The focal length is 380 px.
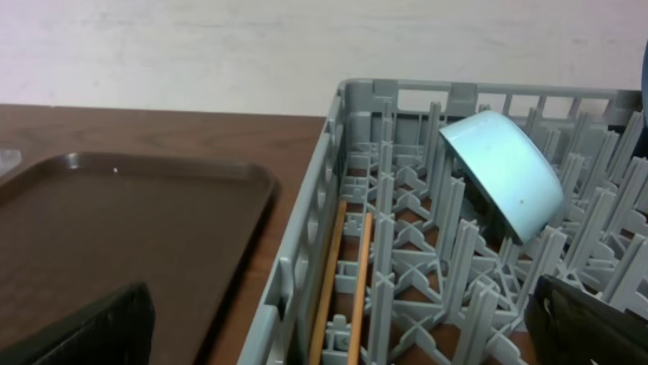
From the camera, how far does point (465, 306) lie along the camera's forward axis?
29.3 cm

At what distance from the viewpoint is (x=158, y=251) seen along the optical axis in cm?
35.5

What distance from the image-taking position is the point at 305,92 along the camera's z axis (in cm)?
59.5

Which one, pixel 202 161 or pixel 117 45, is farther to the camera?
pixel 117 45

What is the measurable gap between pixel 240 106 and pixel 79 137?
0.771 feet

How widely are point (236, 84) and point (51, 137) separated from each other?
0.28m

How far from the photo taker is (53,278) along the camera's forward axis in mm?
329

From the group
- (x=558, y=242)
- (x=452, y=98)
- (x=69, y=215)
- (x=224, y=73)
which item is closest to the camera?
(x=558, y=242)

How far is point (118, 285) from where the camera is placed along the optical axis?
12.68 inches

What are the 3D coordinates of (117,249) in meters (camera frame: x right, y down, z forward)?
(-0.190, 0.062, 0.357)

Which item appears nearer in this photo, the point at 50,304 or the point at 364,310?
the point at 364,310

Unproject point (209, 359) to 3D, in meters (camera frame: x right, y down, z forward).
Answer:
(-0.078, 0.121, 0.267)

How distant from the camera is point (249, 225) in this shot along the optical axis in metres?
0.39

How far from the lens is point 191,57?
0.59 metres

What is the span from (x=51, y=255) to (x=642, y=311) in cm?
48.6

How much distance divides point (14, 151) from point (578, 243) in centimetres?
64.6

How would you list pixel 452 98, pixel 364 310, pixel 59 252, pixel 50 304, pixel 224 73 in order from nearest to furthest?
pixel 364 310, pixel 50 304, pixel 59 252, pixel 452 98, pixel 224 73

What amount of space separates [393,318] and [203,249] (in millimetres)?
183

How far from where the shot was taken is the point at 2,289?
31.9 cm

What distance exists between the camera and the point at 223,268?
13.28 inches

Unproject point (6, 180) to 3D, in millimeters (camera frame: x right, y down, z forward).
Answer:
(-375, -3, 458)

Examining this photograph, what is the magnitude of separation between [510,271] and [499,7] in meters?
0.37

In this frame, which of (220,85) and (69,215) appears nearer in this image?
(69,215)
